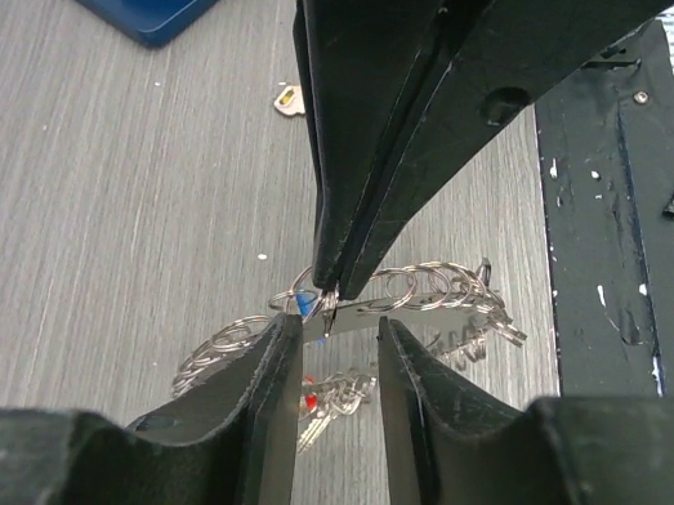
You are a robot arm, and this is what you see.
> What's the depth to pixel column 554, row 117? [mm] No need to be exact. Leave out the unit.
366
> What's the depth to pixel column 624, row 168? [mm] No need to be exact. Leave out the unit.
348
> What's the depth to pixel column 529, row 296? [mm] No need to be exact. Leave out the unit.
319
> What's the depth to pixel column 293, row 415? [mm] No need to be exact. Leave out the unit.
124
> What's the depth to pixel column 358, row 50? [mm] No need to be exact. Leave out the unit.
79
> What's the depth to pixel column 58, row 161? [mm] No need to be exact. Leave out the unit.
379
